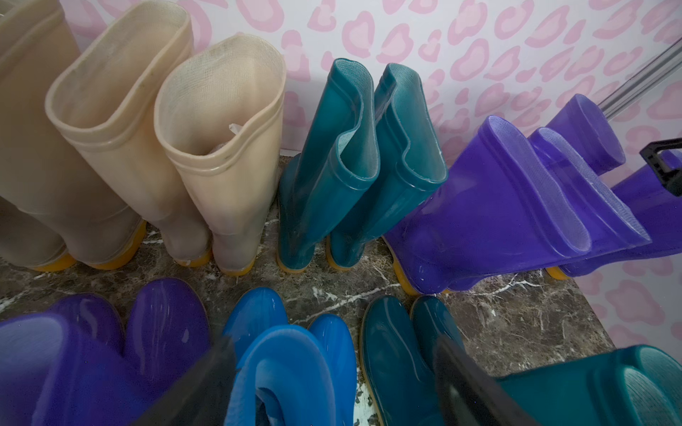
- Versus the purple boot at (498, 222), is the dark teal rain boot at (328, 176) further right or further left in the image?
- left
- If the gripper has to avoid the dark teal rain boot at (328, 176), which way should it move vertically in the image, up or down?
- down
